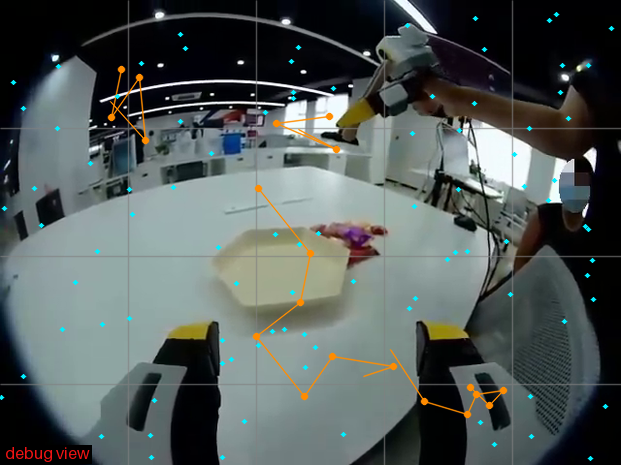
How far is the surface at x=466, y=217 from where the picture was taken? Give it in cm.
59.7
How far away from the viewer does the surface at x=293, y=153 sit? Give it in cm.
256.7
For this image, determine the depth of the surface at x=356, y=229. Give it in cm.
41.6
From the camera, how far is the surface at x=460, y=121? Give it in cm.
120.3
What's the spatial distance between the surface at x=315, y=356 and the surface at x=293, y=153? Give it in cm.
268.7
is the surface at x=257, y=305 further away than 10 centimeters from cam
yes
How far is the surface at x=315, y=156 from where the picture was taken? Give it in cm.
300.6
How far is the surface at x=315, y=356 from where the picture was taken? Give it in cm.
19.2
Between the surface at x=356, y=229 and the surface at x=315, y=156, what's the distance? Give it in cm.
285.9
